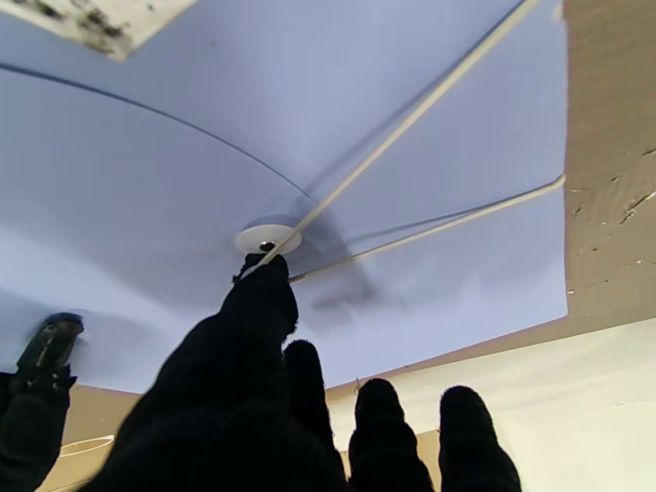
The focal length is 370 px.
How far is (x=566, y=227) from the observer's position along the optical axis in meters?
0.190

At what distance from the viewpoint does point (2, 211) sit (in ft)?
0.335

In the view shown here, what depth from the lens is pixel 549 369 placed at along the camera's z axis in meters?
0.387

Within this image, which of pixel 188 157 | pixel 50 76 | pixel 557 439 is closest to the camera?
pixel 50 76

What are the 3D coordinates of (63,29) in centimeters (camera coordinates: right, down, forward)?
(-5.2, -4.3, 7.2)

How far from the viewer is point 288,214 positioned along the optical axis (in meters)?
0.121

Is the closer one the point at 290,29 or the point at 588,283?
the point at 290,29

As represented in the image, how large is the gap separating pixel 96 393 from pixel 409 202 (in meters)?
0.349

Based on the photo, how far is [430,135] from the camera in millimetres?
105

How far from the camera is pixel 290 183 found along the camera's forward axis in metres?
0.112

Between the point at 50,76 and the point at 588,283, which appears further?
the point at 588,283

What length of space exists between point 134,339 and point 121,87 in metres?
0.121

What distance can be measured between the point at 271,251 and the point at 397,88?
0.068m

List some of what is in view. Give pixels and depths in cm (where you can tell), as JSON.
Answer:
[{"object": "envelope", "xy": [98, 171], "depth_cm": 9.7}, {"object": "thin white string", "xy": [412, 119]}, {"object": "white closure disc", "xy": [268, 238], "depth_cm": 12.9}]

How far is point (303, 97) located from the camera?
90 millimetres

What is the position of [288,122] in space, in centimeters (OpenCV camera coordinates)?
(-1.0, -3.1, 9.5)

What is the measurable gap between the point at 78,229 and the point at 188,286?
4.4cm

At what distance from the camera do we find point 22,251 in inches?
4.53
